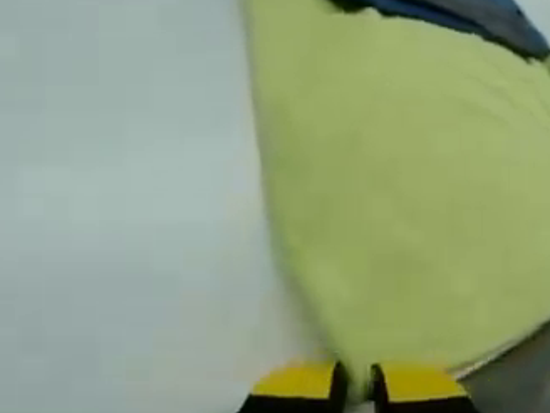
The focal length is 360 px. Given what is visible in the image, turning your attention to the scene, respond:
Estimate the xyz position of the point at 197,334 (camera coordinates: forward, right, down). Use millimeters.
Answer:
(110, -27, 41)

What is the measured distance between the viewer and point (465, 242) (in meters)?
0.16

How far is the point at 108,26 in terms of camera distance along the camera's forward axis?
0.14 meters

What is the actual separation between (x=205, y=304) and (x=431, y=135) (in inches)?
5.61

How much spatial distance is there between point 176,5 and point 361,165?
0.12 metres

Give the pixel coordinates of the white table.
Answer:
[22, 172]

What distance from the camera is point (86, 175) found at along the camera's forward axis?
117 mm

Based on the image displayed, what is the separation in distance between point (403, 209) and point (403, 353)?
0.209 ft

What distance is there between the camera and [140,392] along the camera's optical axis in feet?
0.32

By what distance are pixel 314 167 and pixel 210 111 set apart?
0.05m

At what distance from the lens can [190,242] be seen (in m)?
0.12

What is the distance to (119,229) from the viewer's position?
11.5 centimetres

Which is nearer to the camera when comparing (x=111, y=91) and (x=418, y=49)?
(x=111, y=91)

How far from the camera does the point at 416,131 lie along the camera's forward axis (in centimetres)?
17.2

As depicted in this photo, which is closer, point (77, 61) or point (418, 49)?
point (77, 61)

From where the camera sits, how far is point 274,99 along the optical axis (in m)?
0.15

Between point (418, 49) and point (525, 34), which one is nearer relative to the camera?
point (418, 49)

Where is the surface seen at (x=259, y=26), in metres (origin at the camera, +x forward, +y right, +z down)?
(0.164, -0.012, -0.090)
